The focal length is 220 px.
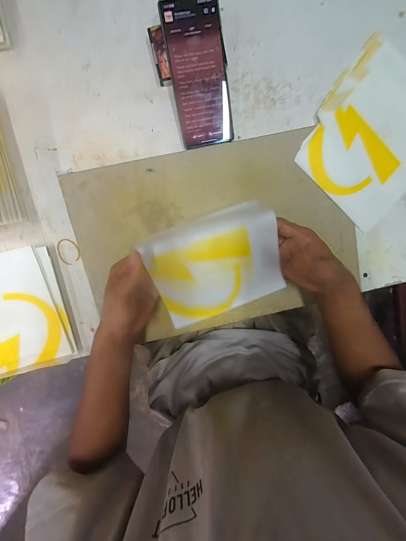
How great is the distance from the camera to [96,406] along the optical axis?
30.0cm

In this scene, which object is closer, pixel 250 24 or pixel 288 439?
pixel 288 439

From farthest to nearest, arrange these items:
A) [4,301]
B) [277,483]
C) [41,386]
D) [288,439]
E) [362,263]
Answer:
[41,386], [362,263], [4,301], [288,439], [277,483]

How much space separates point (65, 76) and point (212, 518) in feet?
1.751

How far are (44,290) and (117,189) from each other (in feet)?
0.615

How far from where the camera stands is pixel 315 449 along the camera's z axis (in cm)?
23.5

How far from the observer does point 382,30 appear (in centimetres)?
32.2

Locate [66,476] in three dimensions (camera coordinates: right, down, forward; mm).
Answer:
(-170, 258, 273)

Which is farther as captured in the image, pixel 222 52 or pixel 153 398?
pixel 153 398

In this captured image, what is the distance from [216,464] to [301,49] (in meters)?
0.553

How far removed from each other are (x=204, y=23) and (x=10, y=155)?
1.036ft

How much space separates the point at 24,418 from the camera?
1.117 meters

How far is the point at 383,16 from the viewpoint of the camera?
319 millimetres

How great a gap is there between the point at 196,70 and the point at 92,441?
1.740ft

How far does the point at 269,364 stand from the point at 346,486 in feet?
0.785

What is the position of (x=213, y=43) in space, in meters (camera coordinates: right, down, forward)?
(0.014, -0.297, 0.285)

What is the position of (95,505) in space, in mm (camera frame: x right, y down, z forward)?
(-123, 268, 248)

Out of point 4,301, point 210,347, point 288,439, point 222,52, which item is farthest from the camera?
point 210,347

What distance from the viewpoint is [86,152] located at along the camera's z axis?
0.321 meters

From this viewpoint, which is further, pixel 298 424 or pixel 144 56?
pixel 144 56

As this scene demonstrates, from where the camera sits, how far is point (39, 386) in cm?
107.8

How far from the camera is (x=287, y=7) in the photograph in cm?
31.1

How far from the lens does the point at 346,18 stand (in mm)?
319
